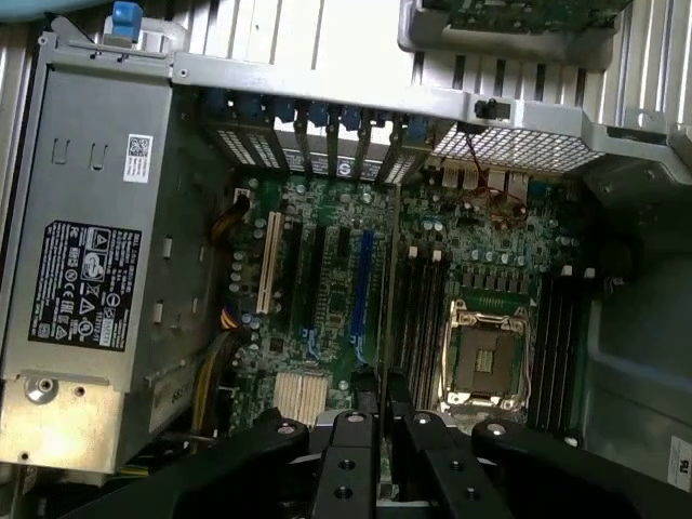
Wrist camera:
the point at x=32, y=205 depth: 0.220 m
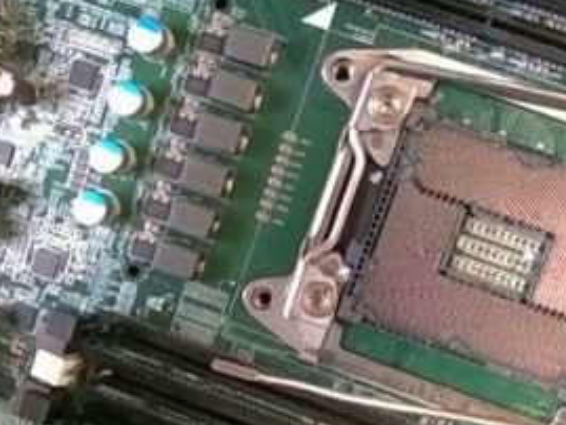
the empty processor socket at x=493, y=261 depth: 0.192 m
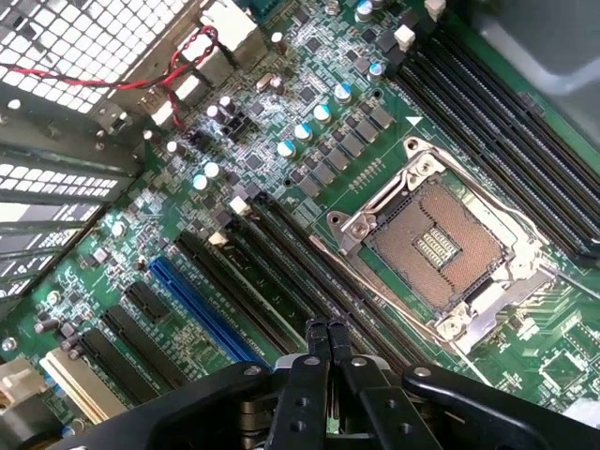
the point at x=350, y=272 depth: 0.188 m
